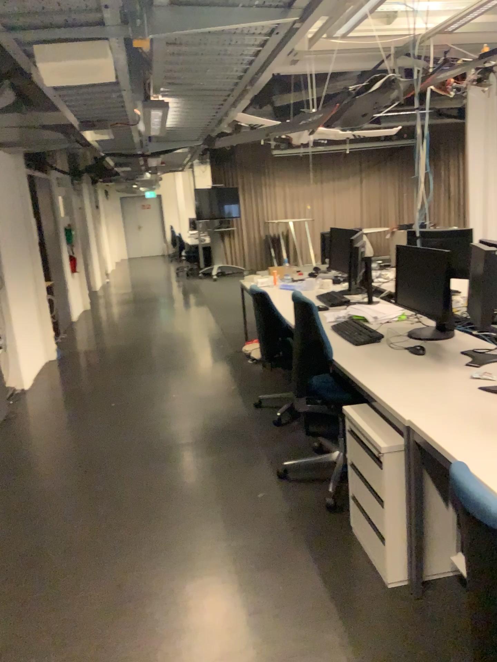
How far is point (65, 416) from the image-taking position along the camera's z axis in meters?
4.31

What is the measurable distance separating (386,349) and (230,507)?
1144 mm

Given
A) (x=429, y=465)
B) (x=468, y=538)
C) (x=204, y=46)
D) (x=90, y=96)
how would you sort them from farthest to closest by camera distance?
(x=90, y=96) → (x=204, y=46) → (x=429, y=465) → (x=468, y=538)

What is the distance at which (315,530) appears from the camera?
2598mm

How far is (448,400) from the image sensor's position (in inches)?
83.7

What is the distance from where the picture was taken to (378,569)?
7.43 ft

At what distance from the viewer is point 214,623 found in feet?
6.81

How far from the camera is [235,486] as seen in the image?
3.06 metres

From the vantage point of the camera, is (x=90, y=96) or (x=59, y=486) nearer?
(x=90, y=96)

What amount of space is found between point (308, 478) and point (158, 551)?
0.89m

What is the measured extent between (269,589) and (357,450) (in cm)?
67

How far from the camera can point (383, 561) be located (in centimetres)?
223

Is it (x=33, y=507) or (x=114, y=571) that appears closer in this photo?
(x=114, y=571)

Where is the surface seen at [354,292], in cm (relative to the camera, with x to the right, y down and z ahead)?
(87, -26, 450)

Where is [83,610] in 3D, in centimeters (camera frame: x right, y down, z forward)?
(-65, 114, 220)

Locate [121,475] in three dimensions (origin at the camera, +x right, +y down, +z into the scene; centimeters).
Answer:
(-75, 90, 328)

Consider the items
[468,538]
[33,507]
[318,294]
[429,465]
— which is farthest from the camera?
[318,294]

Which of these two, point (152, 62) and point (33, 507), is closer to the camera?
point (152, 62)

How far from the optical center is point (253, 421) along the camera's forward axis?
395 centimetres

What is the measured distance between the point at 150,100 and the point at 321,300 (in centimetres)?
192

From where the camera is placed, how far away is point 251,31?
80.7 inches

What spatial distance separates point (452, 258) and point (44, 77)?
197 centimetres

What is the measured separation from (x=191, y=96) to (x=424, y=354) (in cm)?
195
